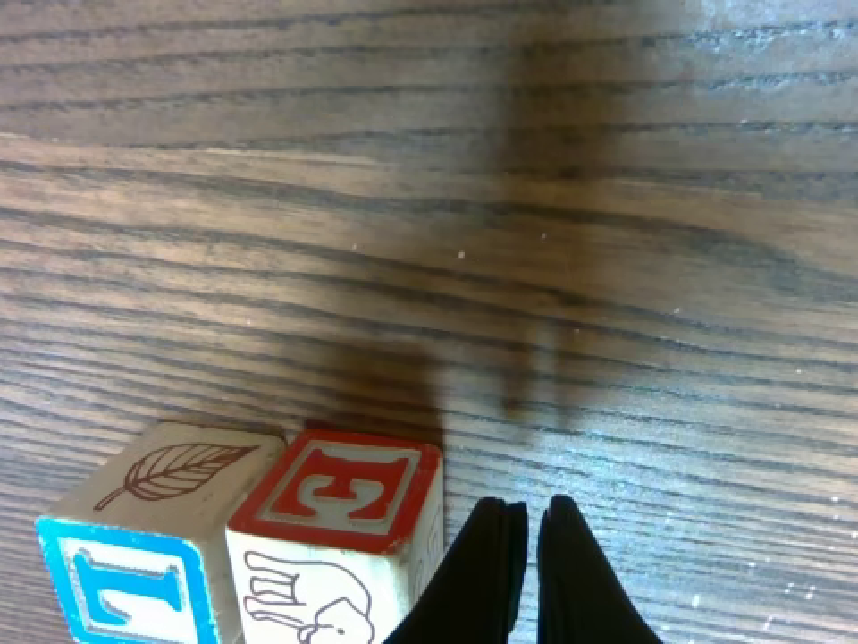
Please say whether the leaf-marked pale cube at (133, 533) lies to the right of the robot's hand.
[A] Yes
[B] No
B
